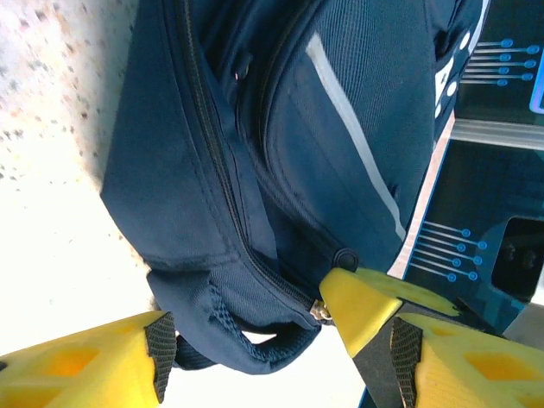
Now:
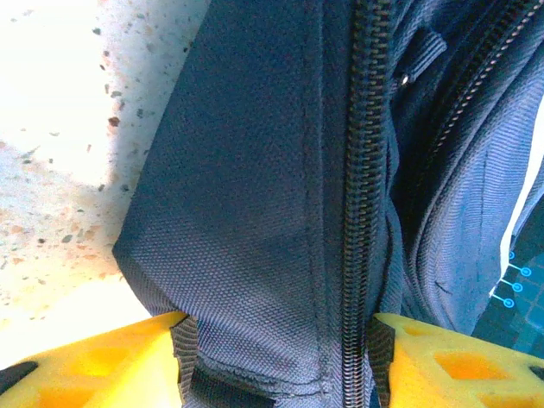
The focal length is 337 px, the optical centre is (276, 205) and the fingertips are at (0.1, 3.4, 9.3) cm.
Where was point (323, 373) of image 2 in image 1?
[228, 247]
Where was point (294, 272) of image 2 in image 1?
[191, 184]
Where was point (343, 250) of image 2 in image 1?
[212, 158]
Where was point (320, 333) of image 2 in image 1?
[217, 221]
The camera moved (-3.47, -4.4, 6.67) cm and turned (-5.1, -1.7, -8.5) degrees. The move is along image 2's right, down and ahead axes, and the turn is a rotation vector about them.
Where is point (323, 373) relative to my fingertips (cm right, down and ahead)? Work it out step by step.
Same point in image 1: (228, 247)
Lens distortion: small
Without the rotation = (228, 247) rotated by (5.1, 1.7, 8.5) degrees = (235, 210)
Disparity in y = 210 - 373 = -163 px
Pixels from centre = 210 - 205 = 5 px
Depth = (focal length · move down - pixels from centre · move ahead) / disparity = (337 · (-4.4) - 5 · 6.67) / (-163) = (-1482.8 - 33.35) / (-163) = -1516.15 / (-163) = 9.3 cm
Right of the camera = (x - centre x) · depth / focal length = (323 - 276) · 9.3 / 337 = 1.3 cm
Down from the camera = (y - centre y) · depth / focal length = (373 - 205) · 9.3 / 337 = 4.6 cm
From the fingertips = (right, down, depth) - fingertips = (1.3, 4.6, 9.3) - (0.1, 3.4, 9.3) = (1.2, 1.2, 0.0) cm
Is that point where the fingertips would close? maybe
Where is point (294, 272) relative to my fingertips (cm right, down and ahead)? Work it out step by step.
Same point in image 1: (191, 184)
Lens distortion: small
Without the rotation = (191, 184) rotated by (5.1, 1.7, 8.5) degrees = (207, 142)
Disparity in y = 142 - 272 = -130 px
Pixels from centre = 142 - 205 = -63 px
Depth = (focal length · move down - pixels from centre · move ahead) / disparity = (337 · (-4.4) - (-63) · 6.67) / (-130) = (-1482.8 - (-420.21)) / (-130) = -1062.59 / (-130) = 8.2 cm
Right of the camera = (x - centre x) · depth / focal length = (294 - 276) · 8.2 / 337 = 0.4 cm
Down from the camera = (y - centre y) · depth / focal length = (272 - 205) · 8.2 / 337 = 1.6 cm
From the fingertips = (right, down, depth) - fingertips = (0.4, 1.6, 8.2) - (0.1, 3.4, 9.3) = (0.3, -1.8, -1.1) cm
Is that point where the fingertips would close? no
